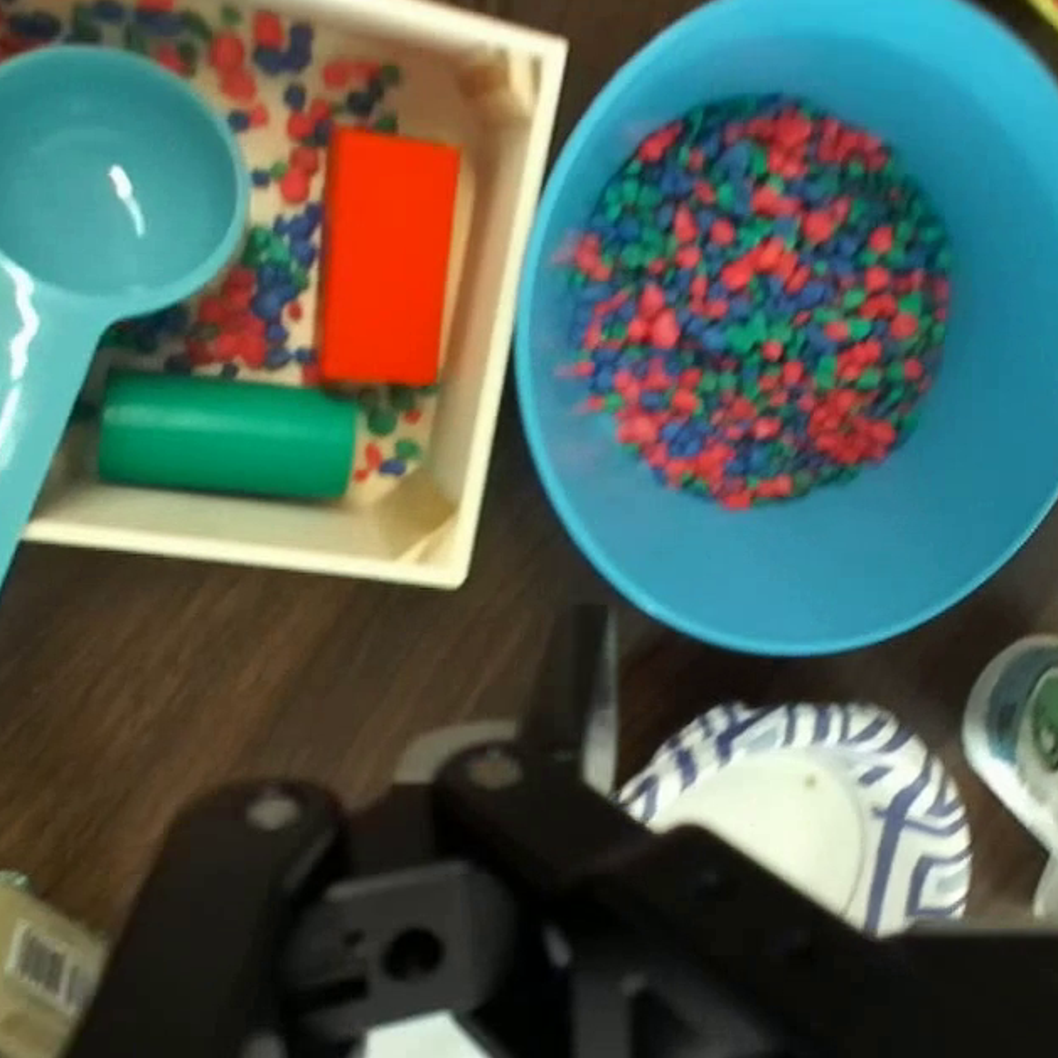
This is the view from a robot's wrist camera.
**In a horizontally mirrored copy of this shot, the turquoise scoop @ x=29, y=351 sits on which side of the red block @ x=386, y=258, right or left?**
right

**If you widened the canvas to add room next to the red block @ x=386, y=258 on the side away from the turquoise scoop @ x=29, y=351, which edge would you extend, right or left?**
right

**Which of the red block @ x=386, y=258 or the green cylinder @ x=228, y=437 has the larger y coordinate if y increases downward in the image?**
the green cylinder

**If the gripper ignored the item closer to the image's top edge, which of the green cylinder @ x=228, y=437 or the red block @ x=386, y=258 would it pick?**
the green cylinder

